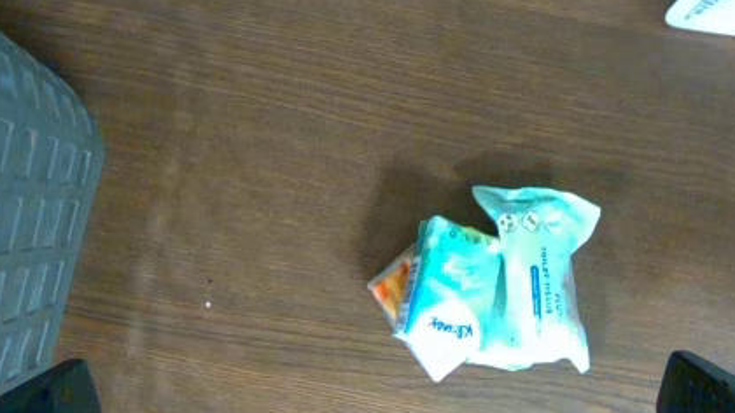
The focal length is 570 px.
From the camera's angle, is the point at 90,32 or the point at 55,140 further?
the point at 90,32

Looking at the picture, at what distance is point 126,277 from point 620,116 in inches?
14.14

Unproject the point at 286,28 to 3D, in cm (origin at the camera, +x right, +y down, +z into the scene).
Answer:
(-5.7, -12.5, 39.8)

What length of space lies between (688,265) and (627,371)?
0.09m

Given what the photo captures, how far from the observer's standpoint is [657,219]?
0.39 meters

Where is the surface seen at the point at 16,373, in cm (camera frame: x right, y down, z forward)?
(-19.9, 9.5, 32.9)

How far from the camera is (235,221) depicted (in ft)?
1.28

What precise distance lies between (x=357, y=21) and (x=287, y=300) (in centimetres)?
20.0

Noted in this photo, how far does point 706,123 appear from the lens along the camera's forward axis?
1.290ft

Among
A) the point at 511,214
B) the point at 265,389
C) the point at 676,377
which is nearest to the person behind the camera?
the point at 676,377

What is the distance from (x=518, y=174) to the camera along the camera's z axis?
1.287 feet

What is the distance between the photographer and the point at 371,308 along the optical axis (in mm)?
388

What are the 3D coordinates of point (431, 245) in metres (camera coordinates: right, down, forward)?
(0.038, 0.023, 0.341)

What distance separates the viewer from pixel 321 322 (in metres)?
0.39

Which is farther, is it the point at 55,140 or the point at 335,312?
the point at 335,312

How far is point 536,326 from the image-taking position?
13.39 inches

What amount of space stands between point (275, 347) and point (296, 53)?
0.665ft

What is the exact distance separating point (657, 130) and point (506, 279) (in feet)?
0.53

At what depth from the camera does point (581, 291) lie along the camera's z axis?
38.8cm

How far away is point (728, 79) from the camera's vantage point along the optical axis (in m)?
0.40

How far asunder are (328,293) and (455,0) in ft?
0.73

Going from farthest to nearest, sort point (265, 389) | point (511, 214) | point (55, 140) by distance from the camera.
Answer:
point (265, 389)
point (511, 214)
point (55, 140)

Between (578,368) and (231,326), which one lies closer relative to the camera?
(578,368)
